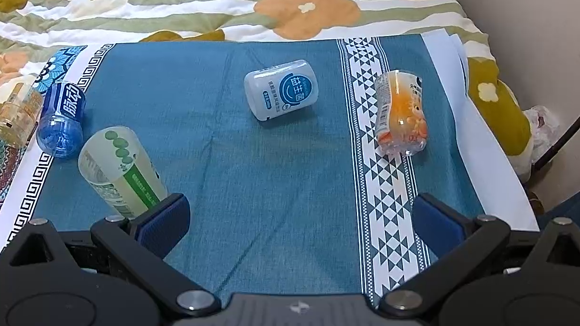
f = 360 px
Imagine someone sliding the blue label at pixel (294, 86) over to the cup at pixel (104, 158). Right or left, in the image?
left

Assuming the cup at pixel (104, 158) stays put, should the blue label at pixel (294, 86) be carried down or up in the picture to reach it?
down

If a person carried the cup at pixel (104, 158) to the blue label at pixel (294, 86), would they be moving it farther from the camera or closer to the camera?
farther

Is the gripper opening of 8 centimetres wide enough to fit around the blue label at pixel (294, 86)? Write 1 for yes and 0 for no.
1

